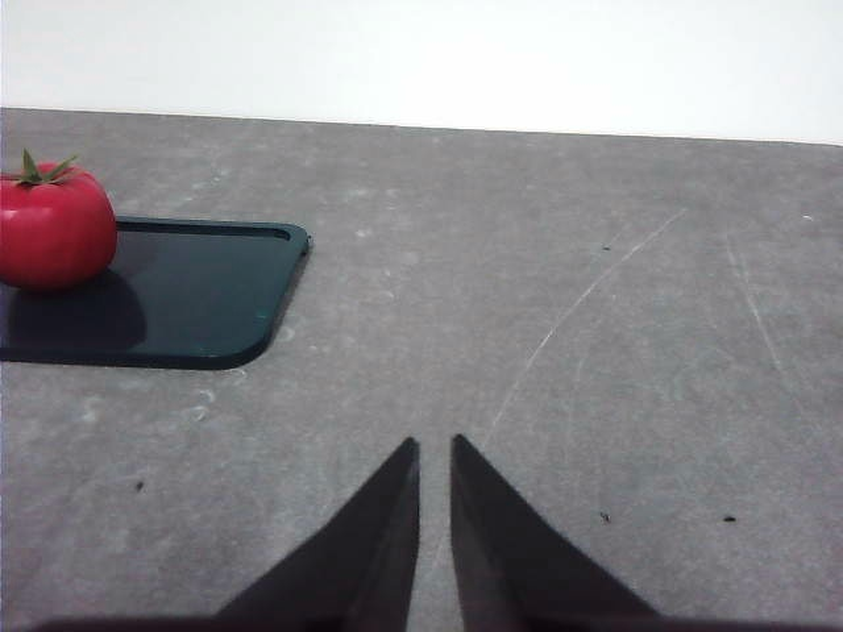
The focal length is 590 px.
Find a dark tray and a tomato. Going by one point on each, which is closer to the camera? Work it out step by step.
Dark tray: pixel (189, 296), depth ≈ 36.5 cm
Tomato: pixel (57, 216), depth ≈ 33.1 cm
Comparison: 33.1 < 36.5
Answer: tomato
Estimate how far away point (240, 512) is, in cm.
24.4
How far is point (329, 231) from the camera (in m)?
0.458
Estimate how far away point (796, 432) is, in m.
0.297
